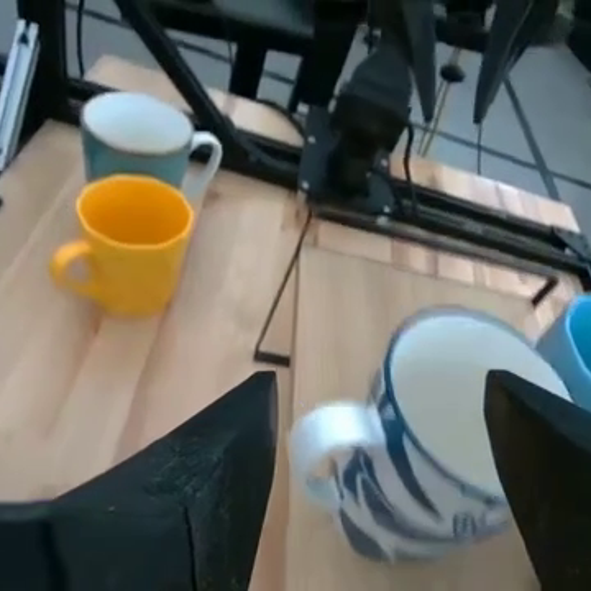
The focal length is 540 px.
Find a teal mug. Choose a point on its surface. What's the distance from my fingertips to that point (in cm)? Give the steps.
Where the fingertips would meet: at (390, 389), depth ≈ 10.9 cm
Teal mug: at (142, 138), depth ≈ 45.7 cm
Ahead = object depth − fingertip depth = 45.7 − 10.9 = 34.8 cm
Right of the fingertips ≈ -17.9 cm
Down from the fingertips ≈ -15.6 cm
Straight-line distance = √(ahead² + right² + down²) = √(34.8² + (-17.9)² + (-15.6)²) = 42.1 cm
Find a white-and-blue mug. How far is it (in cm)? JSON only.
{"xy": [409, 490], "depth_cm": 19.4}
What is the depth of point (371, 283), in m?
0.39
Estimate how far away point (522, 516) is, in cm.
9.0
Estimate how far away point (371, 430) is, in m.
0.20
